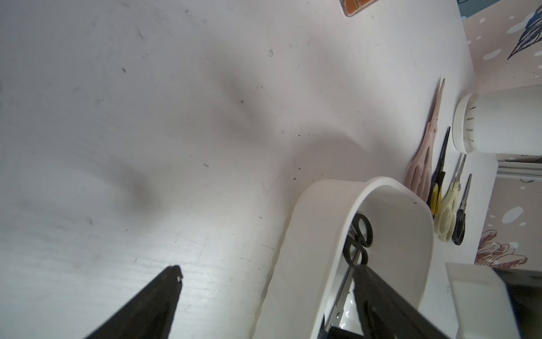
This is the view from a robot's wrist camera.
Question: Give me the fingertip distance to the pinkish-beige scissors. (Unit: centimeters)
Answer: 32.4 cm

